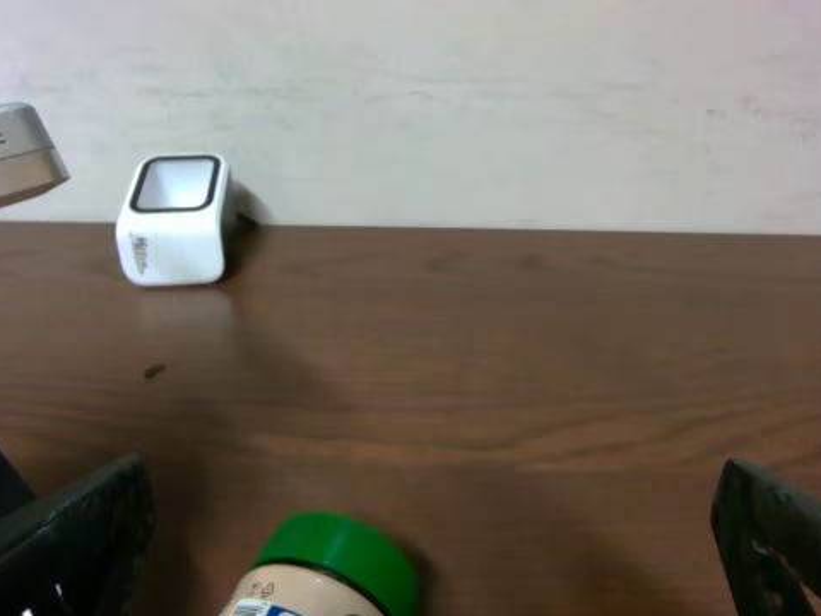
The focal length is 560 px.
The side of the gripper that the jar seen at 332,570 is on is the left.
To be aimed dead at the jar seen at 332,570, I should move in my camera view down.
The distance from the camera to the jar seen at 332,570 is 19 centimetres.
